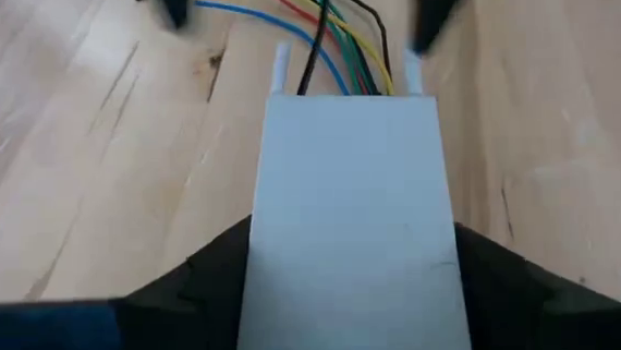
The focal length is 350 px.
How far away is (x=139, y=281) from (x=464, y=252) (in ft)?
0.38

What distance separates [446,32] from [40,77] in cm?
21.7

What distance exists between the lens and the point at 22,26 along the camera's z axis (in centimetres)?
21.3

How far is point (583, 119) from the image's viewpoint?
0.495ft

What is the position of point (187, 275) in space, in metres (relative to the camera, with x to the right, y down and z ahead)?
(-0.023, 0.019, 0.068)

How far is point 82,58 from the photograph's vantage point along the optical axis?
197 mm

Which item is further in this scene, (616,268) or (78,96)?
(78,96)

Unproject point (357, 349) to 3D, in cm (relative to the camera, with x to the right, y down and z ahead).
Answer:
(1.0, 3.8, 7.6)

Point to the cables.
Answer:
[329,29]

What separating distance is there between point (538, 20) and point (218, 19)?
17.2cm

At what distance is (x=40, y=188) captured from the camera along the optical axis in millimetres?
159

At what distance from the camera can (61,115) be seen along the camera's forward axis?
0.18m

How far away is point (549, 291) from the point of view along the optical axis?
0.06 m

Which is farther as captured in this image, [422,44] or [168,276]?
[422,44]

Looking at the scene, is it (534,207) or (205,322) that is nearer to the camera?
(205,322)

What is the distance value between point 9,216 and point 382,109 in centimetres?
16.4

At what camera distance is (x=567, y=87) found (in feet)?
0.52

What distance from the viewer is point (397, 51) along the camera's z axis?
0.18 metres
